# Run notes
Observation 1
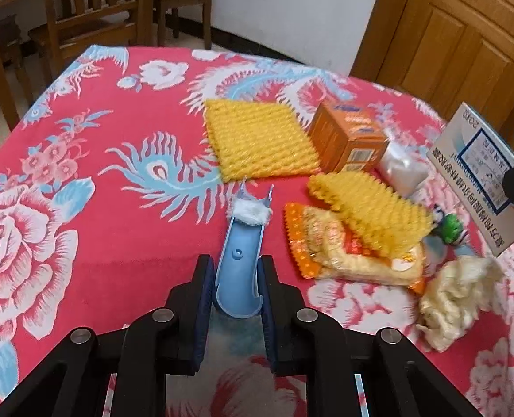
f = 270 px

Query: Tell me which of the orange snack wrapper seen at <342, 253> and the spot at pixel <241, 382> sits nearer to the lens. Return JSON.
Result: {"answer": "spot at pixel <241, 382>"}
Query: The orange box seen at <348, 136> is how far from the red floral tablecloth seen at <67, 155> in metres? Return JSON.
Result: {"answer_m": 0.216}
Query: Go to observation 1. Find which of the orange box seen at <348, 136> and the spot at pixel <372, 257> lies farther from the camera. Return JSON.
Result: {"answer": "orange box seen at <348, 136>"}
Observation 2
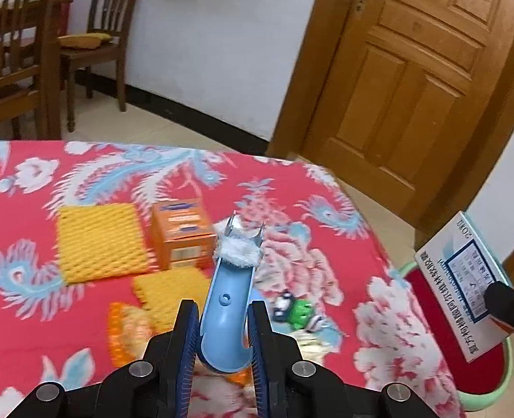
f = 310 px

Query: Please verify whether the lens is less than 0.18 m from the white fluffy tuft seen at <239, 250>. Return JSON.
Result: {"answer": true}
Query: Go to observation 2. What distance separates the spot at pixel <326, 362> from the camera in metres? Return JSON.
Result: {"answer_m": 0.229}
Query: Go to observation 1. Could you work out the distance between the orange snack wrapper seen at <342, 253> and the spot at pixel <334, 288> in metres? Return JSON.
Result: {"answer_m": 0.025}
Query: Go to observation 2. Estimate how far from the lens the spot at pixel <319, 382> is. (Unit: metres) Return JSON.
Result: {"answer_m": 0.071}
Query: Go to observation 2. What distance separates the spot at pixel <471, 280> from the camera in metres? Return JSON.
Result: {"answer_m": 0.162}
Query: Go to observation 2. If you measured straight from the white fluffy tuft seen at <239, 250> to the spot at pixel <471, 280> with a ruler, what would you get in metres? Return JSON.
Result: {"answer_m": 0.153}
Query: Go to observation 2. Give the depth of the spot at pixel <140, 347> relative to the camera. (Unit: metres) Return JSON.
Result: {"answer_m": 0.178}
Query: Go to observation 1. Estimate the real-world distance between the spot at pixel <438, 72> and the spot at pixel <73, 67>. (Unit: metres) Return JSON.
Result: {"answer_m": 1.601}
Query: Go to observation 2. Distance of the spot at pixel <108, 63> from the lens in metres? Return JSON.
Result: {"answer_m": 1.664}
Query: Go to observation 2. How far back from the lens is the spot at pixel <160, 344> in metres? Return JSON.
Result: {"answer_m": 0.089}
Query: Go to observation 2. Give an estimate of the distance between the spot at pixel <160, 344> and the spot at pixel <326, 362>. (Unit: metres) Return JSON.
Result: {"answer_m": 0.186}
